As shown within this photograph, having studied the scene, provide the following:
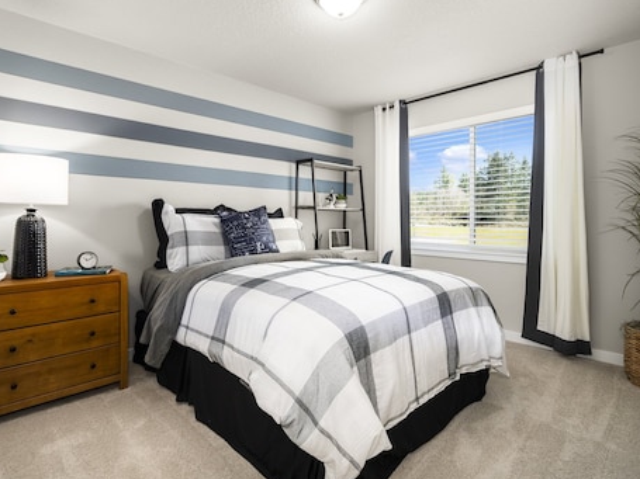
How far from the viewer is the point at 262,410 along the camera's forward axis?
5.07 ft

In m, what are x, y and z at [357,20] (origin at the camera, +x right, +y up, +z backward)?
(0.24, 1.43, -2.38)

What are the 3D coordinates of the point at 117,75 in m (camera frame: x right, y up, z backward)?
(-1.50, 1.22, -2.58)

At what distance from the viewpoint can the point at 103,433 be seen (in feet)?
5.76

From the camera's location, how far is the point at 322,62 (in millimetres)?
3014

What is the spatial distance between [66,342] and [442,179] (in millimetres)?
3464

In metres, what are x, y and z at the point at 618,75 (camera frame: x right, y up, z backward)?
(2.16, 1.21, -2.85)

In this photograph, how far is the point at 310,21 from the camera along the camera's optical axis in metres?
2.37

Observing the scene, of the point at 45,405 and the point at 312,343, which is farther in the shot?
the point at 45,405

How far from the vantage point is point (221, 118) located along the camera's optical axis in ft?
10.6

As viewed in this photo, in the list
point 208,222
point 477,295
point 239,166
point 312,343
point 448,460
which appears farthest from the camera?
point 239,166

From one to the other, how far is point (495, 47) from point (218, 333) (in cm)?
279

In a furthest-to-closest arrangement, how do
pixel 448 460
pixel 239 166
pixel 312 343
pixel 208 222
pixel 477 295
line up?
pixel 239 166 > pixel 208 222 > pixel 477 295 > pixel 448 460 > pixel 312 343

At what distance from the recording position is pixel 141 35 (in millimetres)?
2460

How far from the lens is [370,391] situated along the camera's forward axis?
143 centimetres

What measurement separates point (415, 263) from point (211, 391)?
108 inches

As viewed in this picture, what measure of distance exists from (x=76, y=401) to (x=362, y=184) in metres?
3.48

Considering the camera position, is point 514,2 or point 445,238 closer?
point 514,2

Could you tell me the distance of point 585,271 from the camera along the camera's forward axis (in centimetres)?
294

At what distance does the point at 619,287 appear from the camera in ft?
9.64

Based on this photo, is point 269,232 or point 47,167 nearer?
point 47,167

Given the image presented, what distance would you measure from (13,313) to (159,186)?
1363mm

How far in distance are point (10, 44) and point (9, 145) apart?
0.63 m
